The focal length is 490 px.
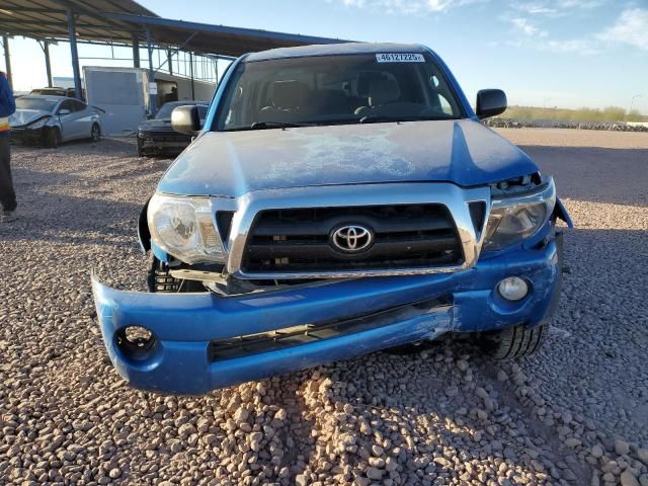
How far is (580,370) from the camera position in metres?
2.81

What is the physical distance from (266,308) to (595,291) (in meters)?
3.14

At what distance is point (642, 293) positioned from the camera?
396 cm

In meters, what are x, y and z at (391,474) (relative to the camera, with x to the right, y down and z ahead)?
(0.27, 0.94, 2.01)

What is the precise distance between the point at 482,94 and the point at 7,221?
5990 millimetres

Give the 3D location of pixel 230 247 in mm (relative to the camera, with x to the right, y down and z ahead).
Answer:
(-394, 19, 2070)

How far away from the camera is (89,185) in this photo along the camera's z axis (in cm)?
918

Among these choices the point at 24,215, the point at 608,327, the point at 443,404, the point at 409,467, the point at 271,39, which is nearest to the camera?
the point at 409,467

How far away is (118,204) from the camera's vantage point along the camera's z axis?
24.8ft

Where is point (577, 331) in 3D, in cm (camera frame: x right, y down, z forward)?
(169, 59, 328)

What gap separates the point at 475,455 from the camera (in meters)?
2.13

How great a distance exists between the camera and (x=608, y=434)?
2.23 metres

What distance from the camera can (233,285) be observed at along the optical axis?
7.06ft

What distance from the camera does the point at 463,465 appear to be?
6.81 feet

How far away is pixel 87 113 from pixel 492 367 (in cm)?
1725

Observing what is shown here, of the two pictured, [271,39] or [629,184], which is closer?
[629,184]

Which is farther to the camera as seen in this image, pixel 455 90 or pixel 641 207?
pixel 641 207

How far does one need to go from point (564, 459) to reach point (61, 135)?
16471 millimetres

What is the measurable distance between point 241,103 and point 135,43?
26177 mm

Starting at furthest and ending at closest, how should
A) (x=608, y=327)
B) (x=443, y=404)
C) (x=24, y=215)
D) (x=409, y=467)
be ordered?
(x=24, y=215), (x=608, y=327), (x=443, y=404), (x=409, y=467)

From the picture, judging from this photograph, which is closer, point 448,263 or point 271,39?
point 448,263

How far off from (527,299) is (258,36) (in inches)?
785

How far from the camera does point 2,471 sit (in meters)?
2.14
